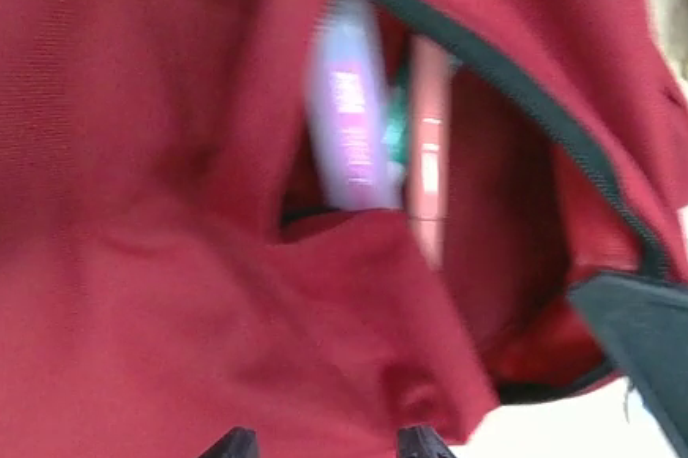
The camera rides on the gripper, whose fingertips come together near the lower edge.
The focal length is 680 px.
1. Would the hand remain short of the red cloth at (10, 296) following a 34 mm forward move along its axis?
yes
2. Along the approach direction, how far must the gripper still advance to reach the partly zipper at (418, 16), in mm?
around 87 mm
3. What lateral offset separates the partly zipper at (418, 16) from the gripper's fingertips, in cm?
right by 1.9 cm
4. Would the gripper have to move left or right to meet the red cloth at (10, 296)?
left
